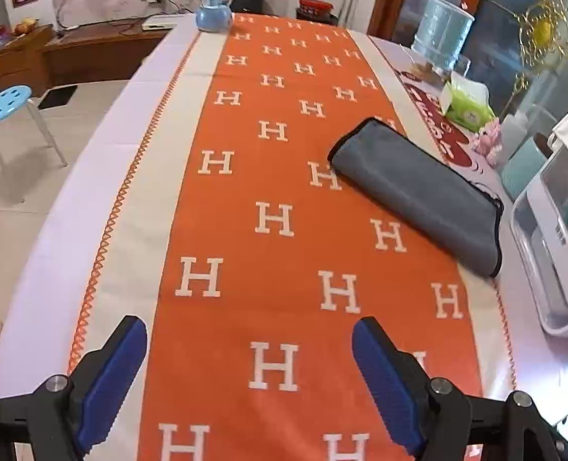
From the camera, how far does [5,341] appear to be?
0.723 ft

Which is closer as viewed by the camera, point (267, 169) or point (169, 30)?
point (267, 169)

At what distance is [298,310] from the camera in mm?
315

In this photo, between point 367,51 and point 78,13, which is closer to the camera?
point 367,51

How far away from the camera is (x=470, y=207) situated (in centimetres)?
45.2

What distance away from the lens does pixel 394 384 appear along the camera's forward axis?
0.08 m

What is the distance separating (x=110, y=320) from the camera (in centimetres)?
26.9

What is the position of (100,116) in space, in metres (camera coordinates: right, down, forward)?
(-1.098, -0.715, 1.587)

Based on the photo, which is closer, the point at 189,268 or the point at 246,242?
the point at 189,268

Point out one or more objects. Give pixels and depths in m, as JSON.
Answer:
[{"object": "blue snow globe", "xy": [214, 9], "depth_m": 0.677}, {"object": "grey towel", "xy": [421, 194], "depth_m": 0.431}, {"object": "orange runner", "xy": [273, 250], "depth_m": 0.352}]

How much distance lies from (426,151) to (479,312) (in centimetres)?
31.5

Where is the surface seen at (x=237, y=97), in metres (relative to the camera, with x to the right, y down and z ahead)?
(-0.080, -0.242, 0.527)

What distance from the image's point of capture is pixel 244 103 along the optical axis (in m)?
0.52

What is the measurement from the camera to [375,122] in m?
0.52

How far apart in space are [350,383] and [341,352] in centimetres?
3.4

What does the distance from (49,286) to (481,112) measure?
88.0 cm

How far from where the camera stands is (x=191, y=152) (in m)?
0.42

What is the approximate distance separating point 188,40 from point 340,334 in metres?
0.76
